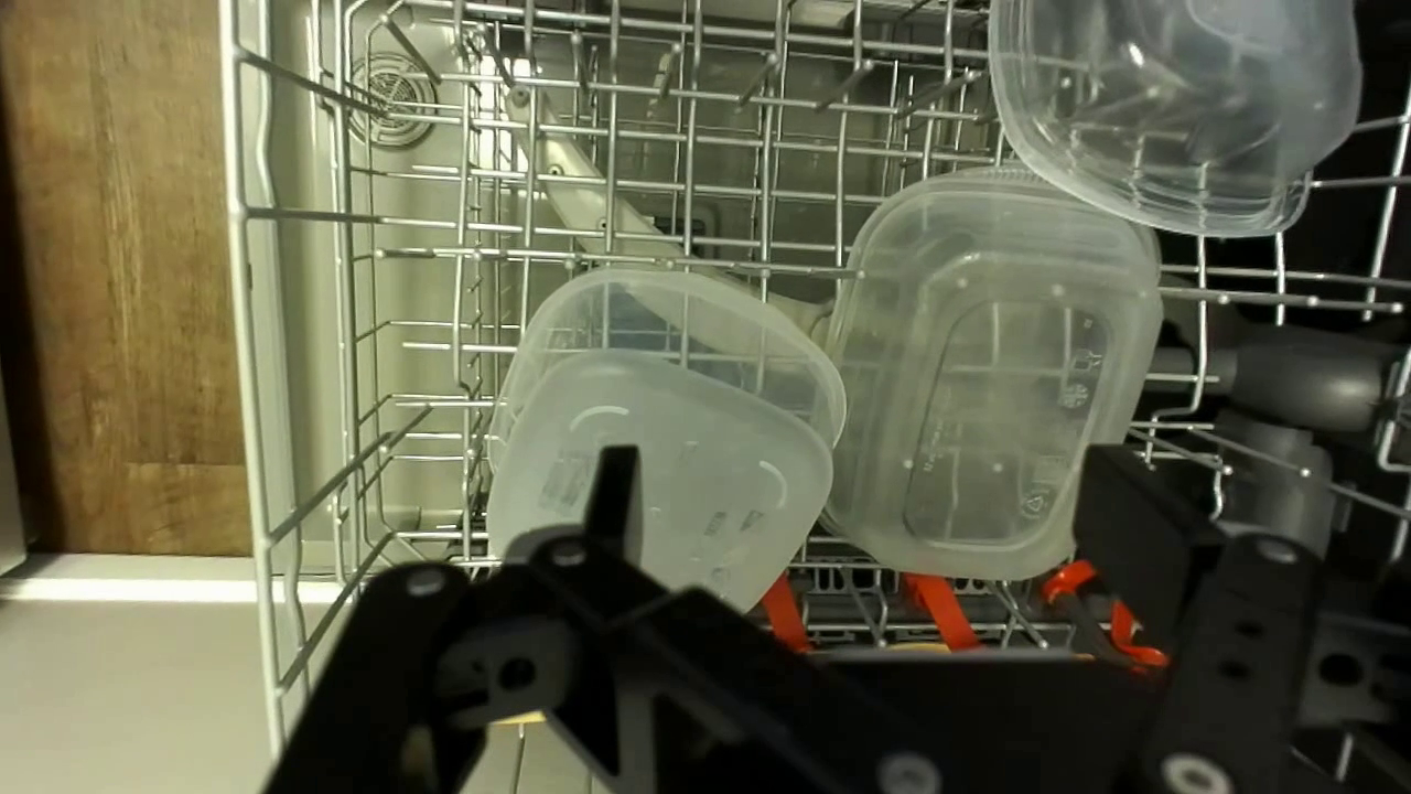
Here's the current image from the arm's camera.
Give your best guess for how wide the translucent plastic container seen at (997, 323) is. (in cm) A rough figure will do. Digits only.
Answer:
15
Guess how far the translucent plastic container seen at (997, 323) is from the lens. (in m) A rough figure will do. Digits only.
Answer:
0.39
